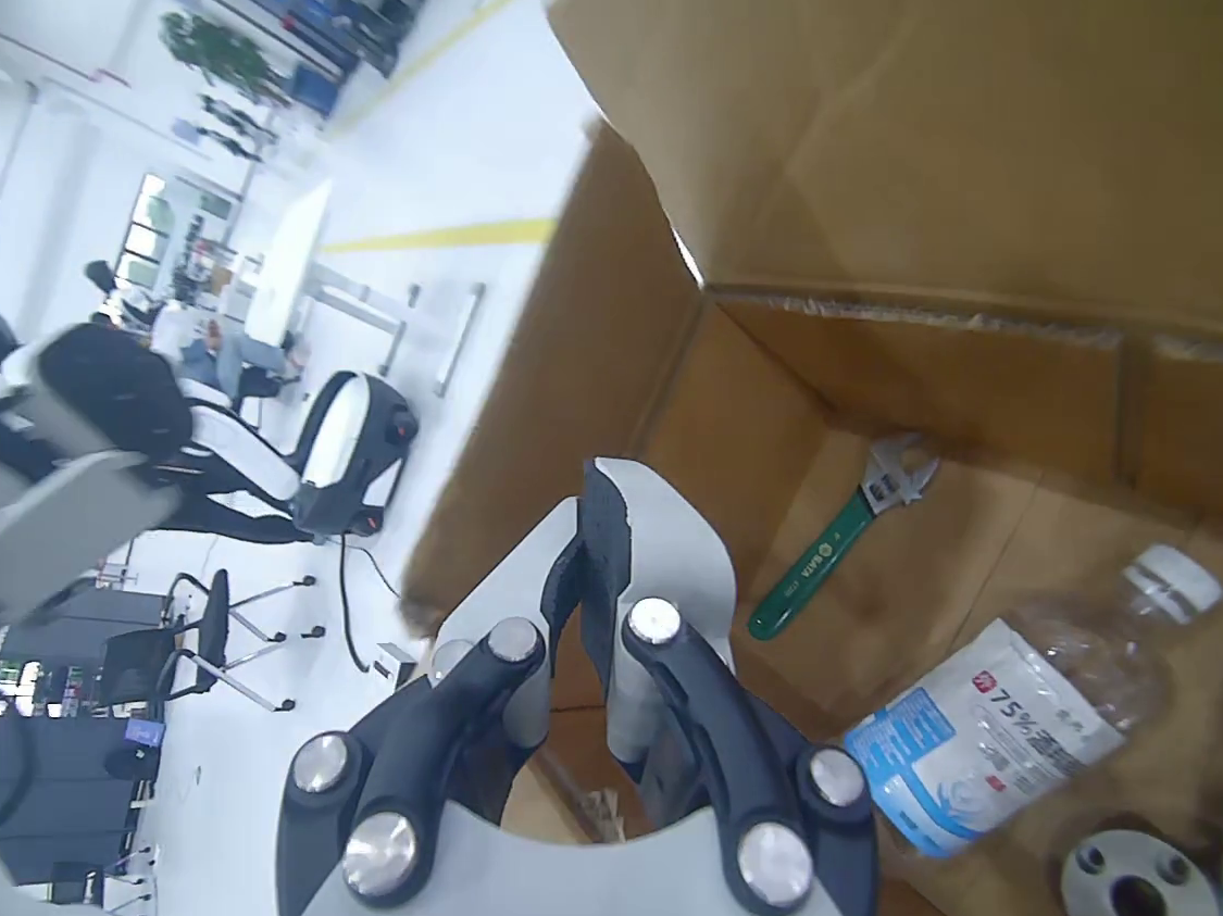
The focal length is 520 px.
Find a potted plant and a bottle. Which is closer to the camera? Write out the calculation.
Potted plant: at (210, 53), depth ≈ 411.2 cm
Bottle: at (1003, 730), depth ≈ 19.1 cm
Comparison: 19.1 < 411.2
Closer to the camera: bottle
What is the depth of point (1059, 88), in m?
0.090
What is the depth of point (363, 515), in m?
2.119
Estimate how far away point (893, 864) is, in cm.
25.1
